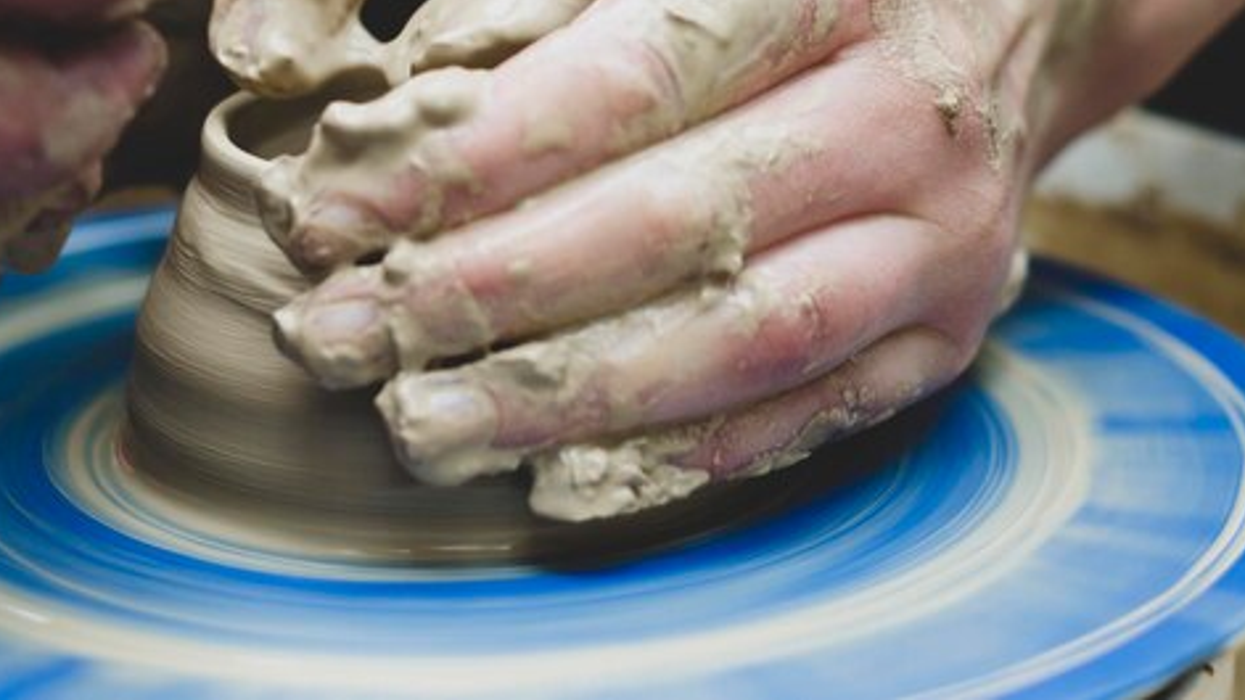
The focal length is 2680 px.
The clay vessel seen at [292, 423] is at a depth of 365 mm.
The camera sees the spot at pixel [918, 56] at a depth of 385 mm.
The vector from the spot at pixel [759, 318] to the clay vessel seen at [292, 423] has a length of 66 mm.
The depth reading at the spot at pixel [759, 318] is 356 mm.
